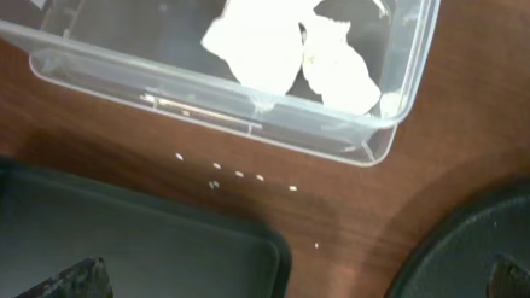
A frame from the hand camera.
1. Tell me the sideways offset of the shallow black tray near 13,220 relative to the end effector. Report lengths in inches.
About 9.2 in left, I think.
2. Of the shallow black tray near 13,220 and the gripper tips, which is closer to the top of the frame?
The shallow black tray near 13,220 is nearer the top of the frame than the gripper tips.
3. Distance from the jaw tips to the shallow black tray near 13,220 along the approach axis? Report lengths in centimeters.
Around 18.2 cm to go.
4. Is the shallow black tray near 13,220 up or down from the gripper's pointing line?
Move down.
